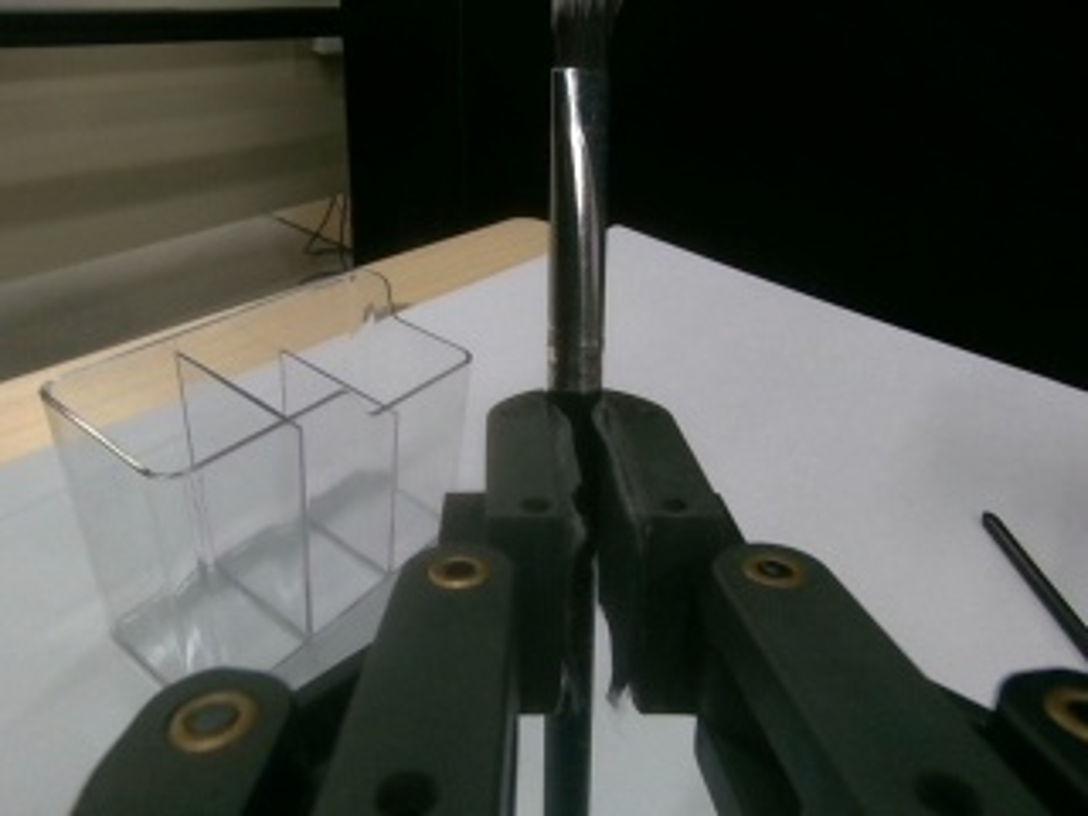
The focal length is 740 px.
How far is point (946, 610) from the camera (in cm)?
31.1
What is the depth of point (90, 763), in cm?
21.7
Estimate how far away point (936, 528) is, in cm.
35.5
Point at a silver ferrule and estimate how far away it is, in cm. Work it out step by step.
Position in the image: (579, 86)
Endpoints: (574, 392), (580, 69)
Size in pixels = √((580 - 574)² + (392 - 69)²) = 323 px
Physical size ≈ 4.3 cm
Depth = focal length · physical size / size in pixels = 740 · 4.3 / 323 = 9.9 cm
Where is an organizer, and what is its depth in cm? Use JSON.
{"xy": [256, 436], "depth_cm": 19.5}
